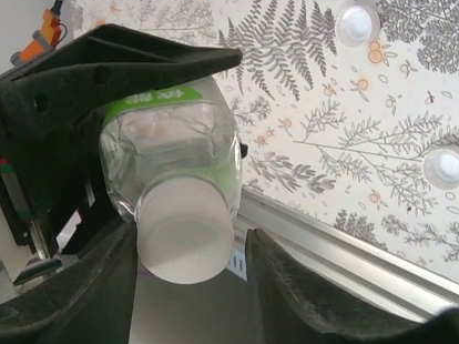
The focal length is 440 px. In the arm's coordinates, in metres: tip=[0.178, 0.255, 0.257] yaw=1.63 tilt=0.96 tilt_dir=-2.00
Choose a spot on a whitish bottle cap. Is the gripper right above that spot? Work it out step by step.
Whitish bottle cap: at (185, 225)
Going straight down, the gripper lands at: (191, 233)
Offset right in the picture ≈ 0.008 m
Offset up in the picture ≈ 0.011 m
Picture right, in the arm's axes = (cos(yaw), sin(yaw)) = (cos(1.63), sin(1.63)) = (-0.059, 0.998)
Picture up, in the arm's axes = (-sin(yaw), cos(yaw)) = (-0.998, -0.059)
Move = offset right × picture right + offset up × picture up = 0.008 × (-0.059, 0.998) + 0.011 × (-0.998, -0.059) = (-0.011, 0.007) m
Goal = tip + move = (0.178, 0.255) + (-0.011, 0.007) = (0.167, 0.262) m
Length of the move = √((-0.011)² + 0.007²) = 0.013 m
Lined up (within 0.02 m)? 0.013 < 0.02, so yes
